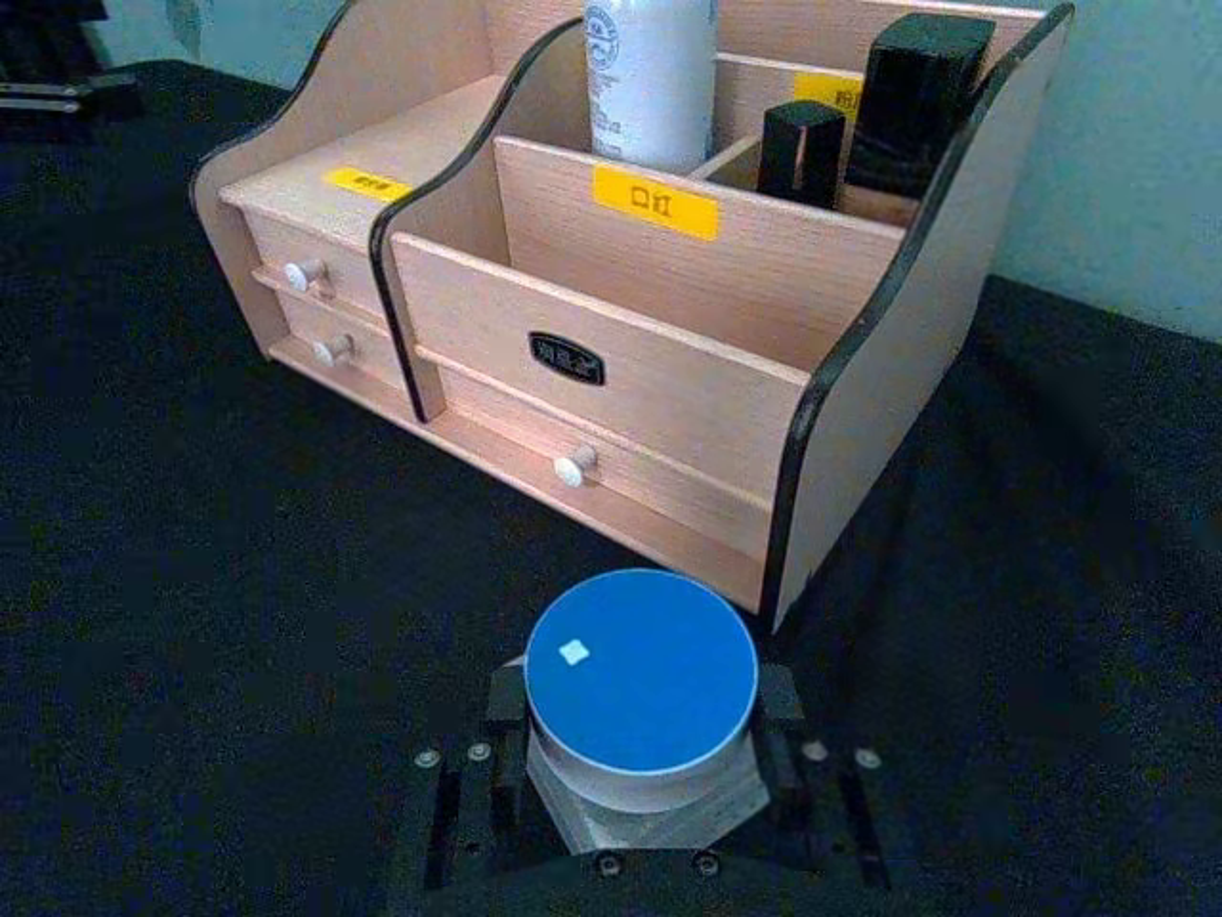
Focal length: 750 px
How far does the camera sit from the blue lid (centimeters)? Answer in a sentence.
I'd estimate 14.8 cm.

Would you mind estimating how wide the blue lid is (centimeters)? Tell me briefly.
Around 4.5 cm across.

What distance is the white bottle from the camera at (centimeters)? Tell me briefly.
About 23.7 cm from the camera.

